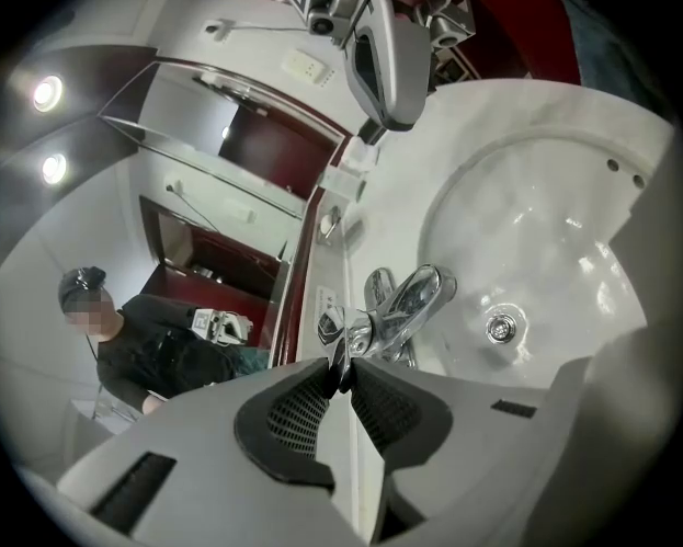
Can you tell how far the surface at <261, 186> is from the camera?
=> 693mm
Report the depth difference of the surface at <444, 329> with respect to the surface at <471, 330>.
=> 25mm
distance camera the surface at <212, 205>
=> 742mm
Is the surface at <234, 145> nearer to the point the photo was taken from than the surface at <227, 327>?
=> no
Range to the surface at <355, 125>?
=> 538mm
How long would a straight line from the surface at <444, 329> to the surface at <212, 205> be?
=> 1113mm
